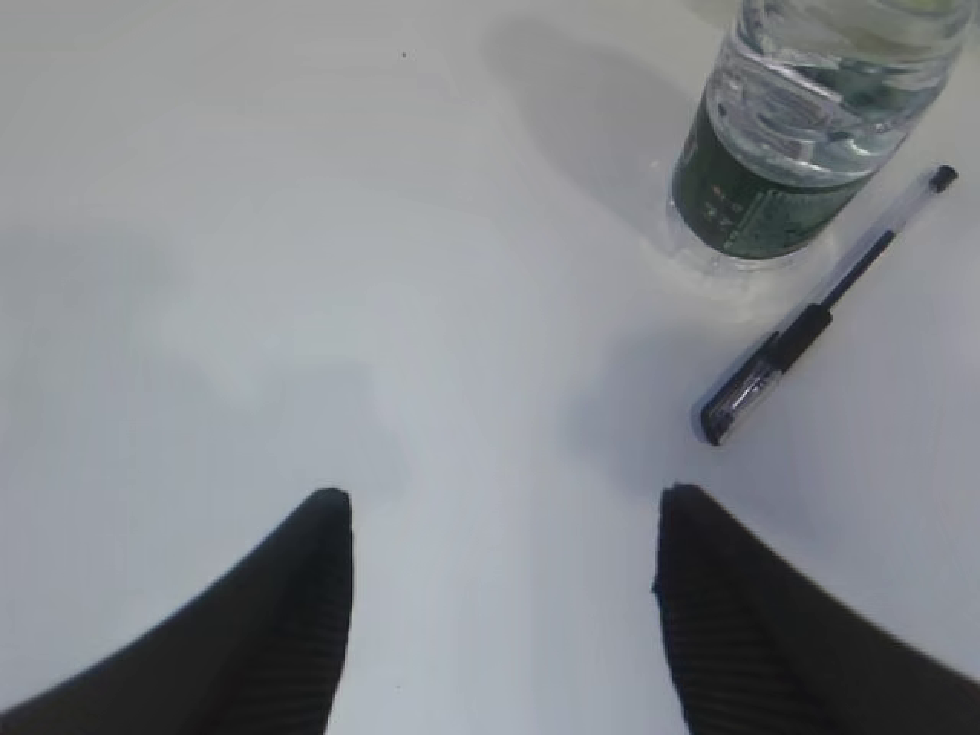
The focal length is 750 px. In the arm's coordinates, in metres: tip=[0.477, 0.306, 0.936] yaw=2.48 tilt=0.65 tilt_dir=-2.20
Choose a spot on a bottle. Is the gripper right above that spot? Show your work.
Bottle: pixel (821, 84)
Where the gripper would land: (510, 551)
Error right in the picture: about 0.079 m
Error up in the picture: about 0.113 m
Picture right, in the arm's axes = (cos(yaw), sin(yaw)) = (cos(2.48), sin(2.48)) = (-0.789, 0.614)
Picture up, in the arm's axes = (-sin(yaw), cos(yaw)) = (-0.614, -0.789)
Move = error right * picture right + error up * picture up = 0.079 * (-0.789, 0.614) + 0.113 * (-0.614, -0.789) = (-0.132, -0.041) m
Goal = tip + move = (0.477, 0.306) + (-0.132, -0.041) = (0.345, 0.265) m
Length of the move = sqrt((-0.132)^2 + (-0.041)^2) = 0.138 m
Lined up (within 0.02 m)? 0.138 >= 0.02, so no
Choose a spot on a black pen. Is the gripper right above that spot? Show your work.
Black pen: pixel (784, 348)
Where the gripper would land: (510, 551)
Error right in the picture: about 0.106 m
Error up in the picture: about 0.076 m
Picture right, in the arm's axes = (cos(yaw), sin(yaw)) = (cos(2.48), sin(2.48)) = (-0.789, 0.614)
Picture up, in the arm's axes = (-sin(yaw), cos(yaw)) = (-0.614, -0.789)
Move = error right * picture right + error up * picture up = 0.106 * (-0.789, 0.614) + 0.076 * (-0.614, -0.789) = (-0.130, 0.005) m
Goal = tip + move = (0.477, 0.306) + (-0.130, 0.005) = (0.347, 0.311) m
Length of the move = sqrt((-0.130)^2 + 0.005^2) = 0.130 m
Lined up (within 0.02 m)? 0.130 >= 0.02, so no
